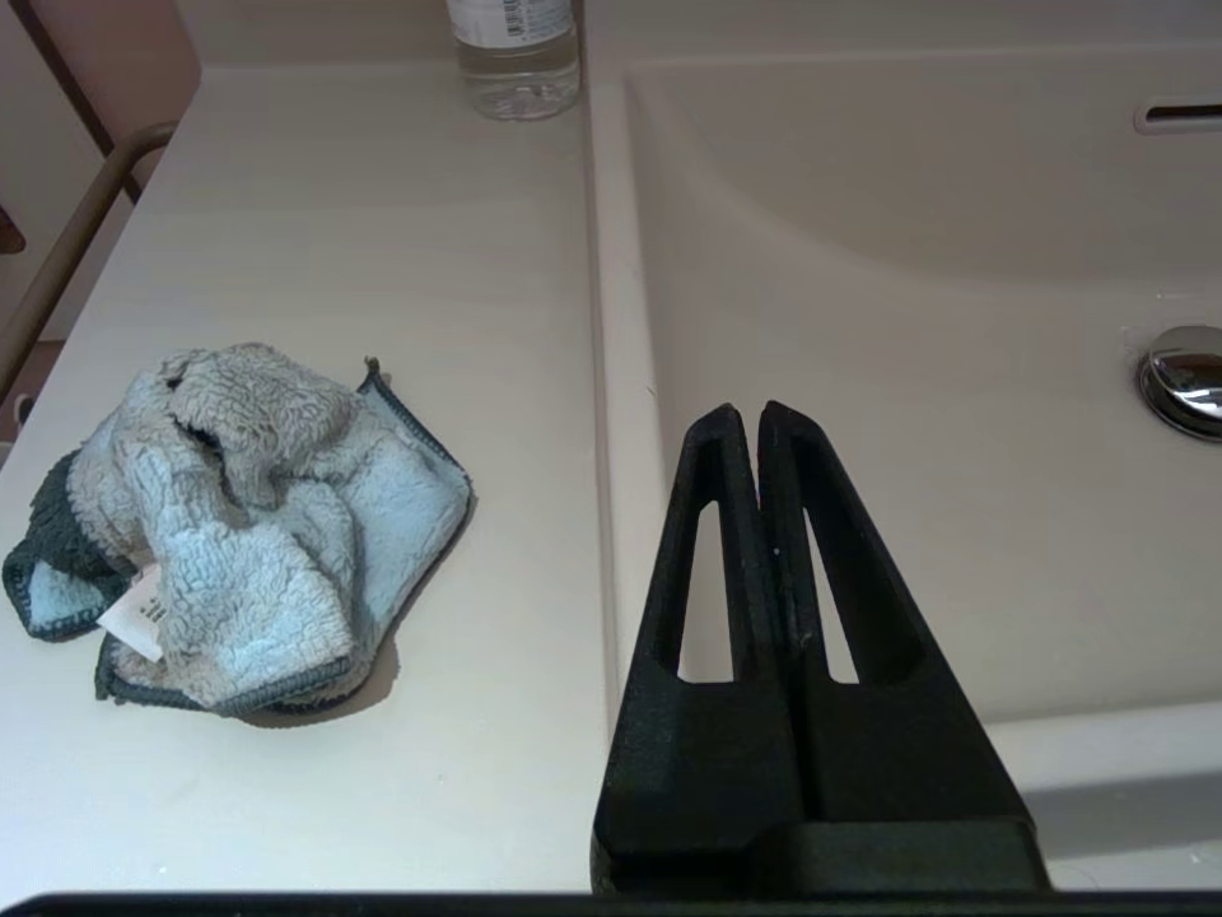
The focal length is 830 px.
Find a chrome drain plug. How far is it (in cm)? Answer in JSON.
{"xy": [1216, 386], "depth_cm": 38.5}
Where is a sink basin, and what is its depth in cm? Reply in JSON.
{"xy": [915, 220], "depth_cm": 44.5}
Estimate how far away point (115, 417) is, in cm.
24.9
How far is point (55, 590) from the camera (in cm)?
25.8
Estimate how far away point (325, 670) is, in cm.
22.2
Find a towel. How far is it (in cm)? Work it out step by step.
Location: (260, 482)
Edges: (98, 696), (384, 381)
Size in the image = √((384 − 98)² + (696 − 381)²) = 425 px
Physical size ≈ 14.4 cm
Distance = focal length × physical size / size in the image = 830 × 14.4 / 425 = 28.1 cm
